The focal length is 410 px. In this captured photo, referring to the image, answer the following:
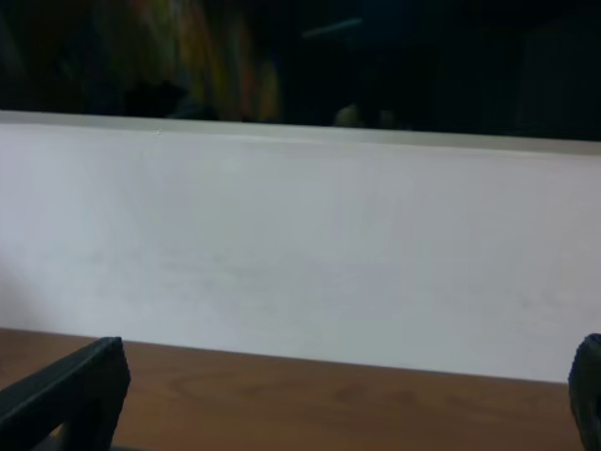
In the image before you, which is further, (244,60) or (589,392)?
(244,60)

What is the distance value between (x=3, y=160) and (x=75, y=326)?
29.9cm

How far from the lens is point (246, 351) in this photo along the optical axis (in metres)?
0.69

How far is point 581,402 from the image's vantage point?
0.08 metres

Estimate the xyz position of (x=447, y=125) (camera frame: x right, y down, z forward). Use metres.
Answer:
(0.243, -0.165, 0.659)

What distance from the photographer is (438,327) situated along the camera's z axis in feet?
2.11

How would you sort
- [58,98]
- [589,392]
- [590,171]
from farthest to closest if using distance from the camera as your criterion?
[58,98]
[590,171]
[589,392]

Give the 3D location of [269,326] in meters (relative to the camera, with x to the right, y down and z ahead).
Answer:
(-0.050, 0.167, 0.677)

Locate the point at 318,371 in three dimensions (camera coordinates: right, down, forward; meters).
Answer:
(0.029, 0.229, 0.638)

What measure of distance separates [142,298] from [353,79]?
1.669 ft

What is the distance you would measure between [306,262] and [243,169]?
0.576 ft

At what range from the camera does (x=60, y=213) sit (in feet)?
2.25

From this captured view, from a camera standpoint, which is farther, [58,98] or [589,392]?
[58,98]

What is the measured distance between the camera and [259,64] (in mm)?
683

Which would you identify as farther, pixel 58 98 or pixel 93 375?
pixel 58 98

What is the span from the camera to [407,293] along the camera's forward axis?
25.20 inches

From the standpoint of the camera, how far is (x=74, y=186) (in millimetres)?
672

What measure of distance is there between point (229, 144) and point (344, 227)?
219 millimetres

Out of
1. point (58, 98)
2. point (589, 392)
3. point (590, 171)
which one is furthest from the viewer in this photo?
point (58, 98)

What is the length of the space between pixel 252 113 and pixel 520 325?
0.56 meters

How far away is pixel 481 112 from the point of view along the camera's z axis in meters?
0.65

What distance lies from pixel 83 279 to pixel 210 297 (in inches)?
8.78

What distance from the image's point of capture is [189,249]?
0.67 metres
